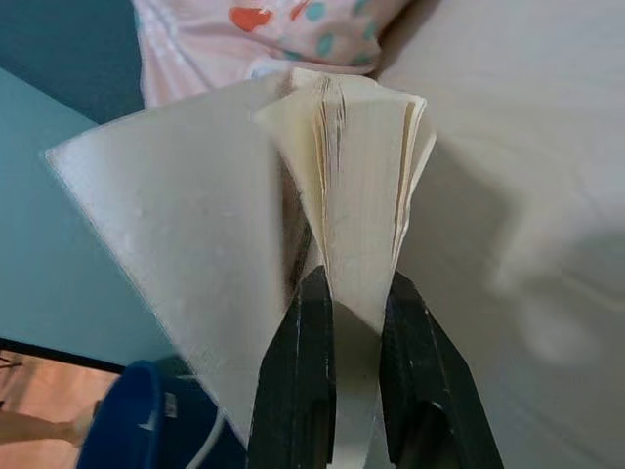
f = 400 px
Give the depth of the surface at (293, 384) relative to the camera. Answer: Around 68 mm.
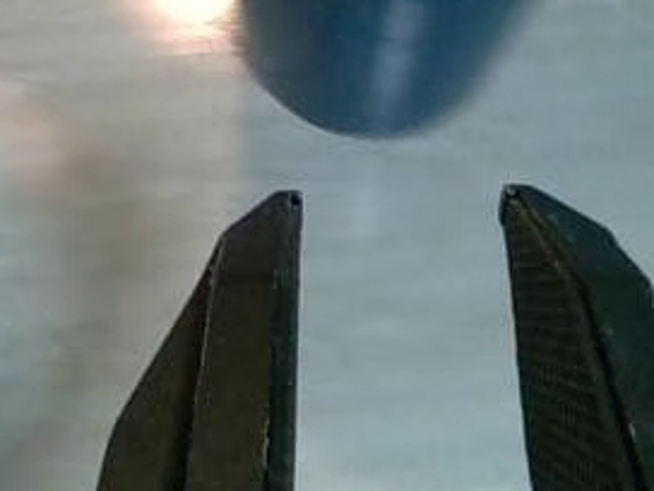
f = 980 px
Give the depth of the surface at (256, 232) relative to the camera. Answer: Around 97 mm.
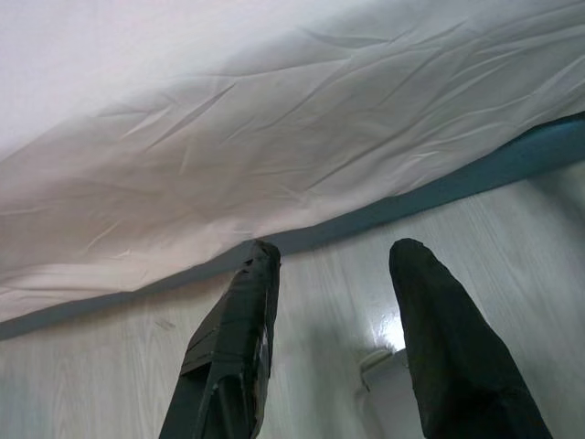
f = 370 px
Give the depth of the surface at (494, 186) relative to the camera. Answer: Around 542 mm.
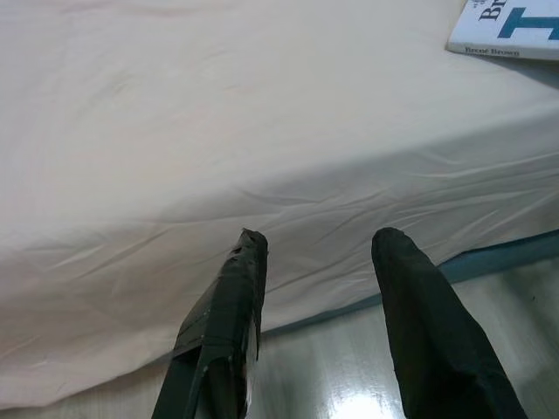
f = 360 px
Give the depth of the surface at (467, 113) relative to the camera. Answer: Around 235 mm.
